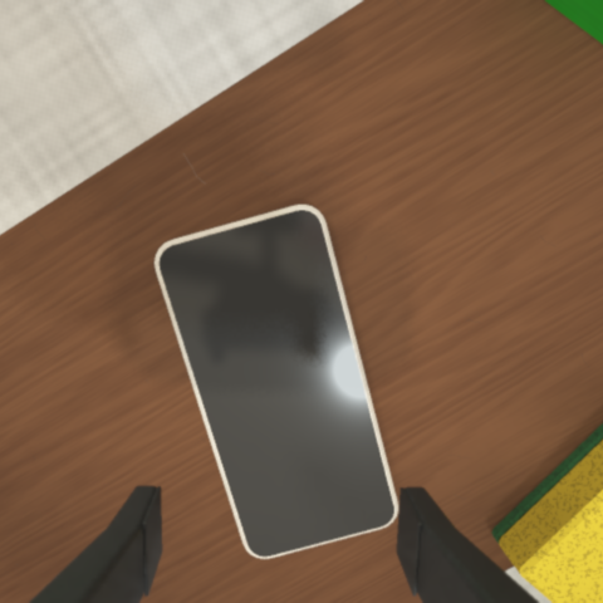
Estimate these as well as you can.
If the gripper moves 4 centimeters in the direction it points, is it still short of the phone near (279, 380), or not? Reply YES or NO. YES
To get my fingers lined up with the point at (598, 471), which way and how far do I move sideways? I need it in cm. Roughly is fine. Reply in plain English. I need to move sideways to line up with the point at (598, 471), and the move is 13 centimeters to the right.
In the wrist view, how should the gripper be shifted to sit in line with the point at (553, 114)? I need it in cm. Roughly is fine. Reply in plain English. Pointing the fingers straight at the point at (553, 114) calls for a shift of 11 centimeters to the right and 12 centimeters up.
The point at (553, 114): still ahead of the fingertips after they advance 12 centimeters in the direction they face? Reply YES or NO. NO
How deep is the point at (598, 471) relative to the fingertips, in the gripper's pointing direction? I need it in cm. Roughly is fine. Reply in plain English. Ignoring sideways offset, the point at (598, 471) is ahead of the fingertips along the gripper's pointing direction by 7 centimeters.
